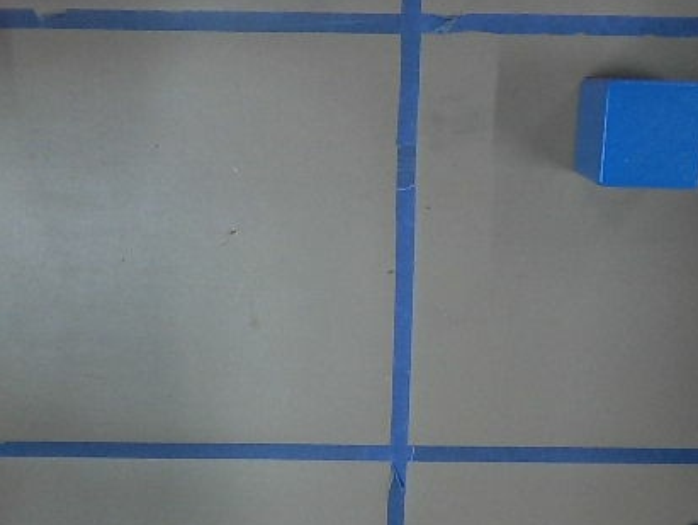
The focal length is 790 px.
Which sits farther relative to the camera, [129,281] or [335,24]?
[129,281]

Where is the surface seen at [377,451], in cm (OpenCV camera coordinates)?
(1.7, 11.0, 46.0)

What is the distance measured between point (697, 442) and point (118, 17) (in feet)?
1.302

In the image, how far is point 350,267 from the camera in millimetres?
435

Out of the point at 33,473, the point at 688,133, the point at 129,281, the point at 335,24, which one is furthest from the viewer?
the point at 33,473

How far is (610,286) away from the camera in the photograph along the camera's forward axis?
0.432 m

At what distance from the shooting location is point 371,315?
441 millimetres

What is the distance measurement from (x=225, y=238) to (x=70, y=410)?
13.7 centimetres

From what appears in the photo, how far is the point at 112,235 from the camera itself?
1.428 ft

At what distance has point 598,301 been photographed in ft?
1.426

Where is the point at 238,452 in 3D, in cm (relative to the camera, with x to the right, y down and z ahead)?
(-6.4, 11.1, 46.4)

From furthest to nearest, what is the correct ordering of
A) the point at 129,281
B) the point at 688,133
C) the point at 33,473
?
1. the point at 33,473
2. the point at 129,281
3. the point at 688,133

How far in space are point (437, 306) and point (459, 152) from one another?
0.086 m

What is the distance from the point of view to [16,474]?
18.54 inches

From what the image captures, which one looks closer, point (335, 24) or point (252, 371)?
point (335, 24)

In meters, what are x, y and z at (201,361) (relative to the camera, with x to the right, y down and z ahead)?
(-0.083, 0.056, 0.451)

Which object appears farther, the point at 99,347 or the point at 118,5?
the point at 99,347

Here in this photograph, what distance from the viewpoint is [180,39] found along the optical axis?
41.0 cm

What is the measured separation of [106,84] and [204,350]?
0.502ft

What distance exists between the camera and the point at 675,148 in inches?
14.28

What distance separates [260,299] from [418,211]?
0.100m

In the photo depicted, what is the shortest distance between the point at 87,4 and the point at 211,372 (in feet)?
0.678

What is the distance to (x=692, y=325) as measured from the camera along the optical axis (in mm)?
436
